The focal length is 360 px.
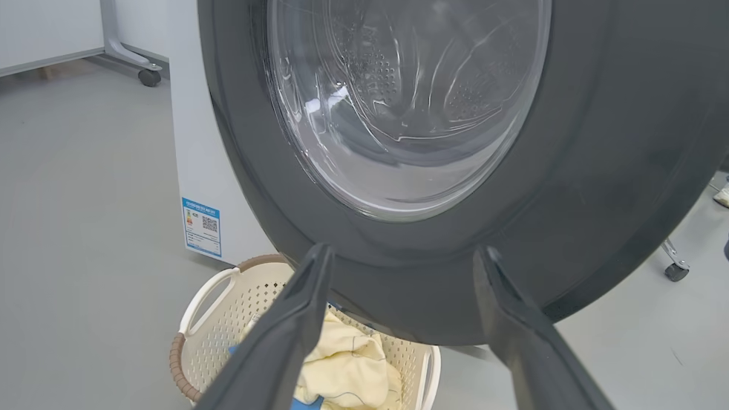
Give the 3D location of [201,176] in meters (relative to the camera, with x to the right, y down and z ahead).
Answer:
(-0.250, -0.043, 0.588)

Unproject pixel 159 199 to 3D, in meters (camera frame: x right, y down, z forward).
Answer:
(-0.449, -0.011, 0.842)

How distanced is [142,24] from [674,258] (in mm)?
1867

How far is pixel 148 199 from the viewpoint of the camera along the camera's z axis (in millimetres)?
833

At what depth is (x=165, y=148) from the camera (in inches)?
40.16

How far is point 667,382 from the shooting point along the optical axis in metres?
0.696

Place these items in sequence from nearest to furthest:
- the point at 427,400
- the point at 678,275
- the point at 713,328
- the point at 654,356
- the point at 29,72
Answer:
the point at 427,400 < the point at 654,356 < the point at 713,328 < the point at 678,275 < the point at 29,72

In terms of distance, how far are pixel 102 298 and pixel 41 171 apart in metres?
0.423

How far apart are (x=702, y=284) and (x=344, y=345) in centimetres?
128.8

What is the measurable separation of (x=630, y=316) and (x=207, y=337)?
3.207 ft

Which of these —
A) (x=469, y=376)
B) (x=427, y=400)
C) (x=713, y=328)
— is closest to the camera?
(x=427, y=400)

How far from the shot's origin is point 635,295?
93.4 centimetres

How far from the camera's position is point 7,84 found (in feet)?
3.693

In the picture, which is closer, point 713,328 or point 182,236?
point 182,236

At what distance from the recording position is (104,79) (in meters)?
1.283

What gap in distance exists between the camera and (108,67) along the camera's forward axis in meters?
1.367

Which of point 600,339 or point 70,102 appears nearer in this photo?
point 600,339

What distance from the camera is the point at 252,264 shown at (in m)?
0.530

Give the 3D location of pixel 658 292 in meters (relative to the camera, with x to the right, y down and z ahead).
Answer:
(0.878, 0.259, 0.969)

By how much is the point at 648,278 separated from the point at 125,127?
1.597 meters

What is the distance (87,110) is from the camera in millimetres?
1094

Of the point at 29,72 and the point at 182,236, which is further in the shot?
the point at 29,72

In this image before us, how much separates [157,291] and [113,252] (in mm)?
132
